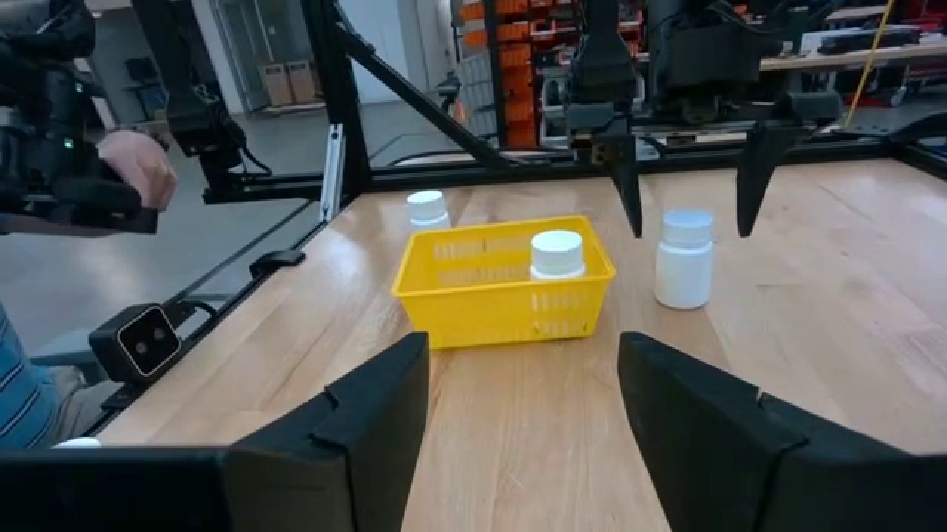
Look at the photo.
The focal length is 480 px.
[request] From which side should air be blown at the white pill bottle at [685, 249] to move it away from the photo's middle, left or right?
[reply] left
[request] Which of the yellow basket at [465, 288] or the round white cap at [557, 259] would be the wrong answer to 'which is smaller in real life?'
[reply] the yellow basket
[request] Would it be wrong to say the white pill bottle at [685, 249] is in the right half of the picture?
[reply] no
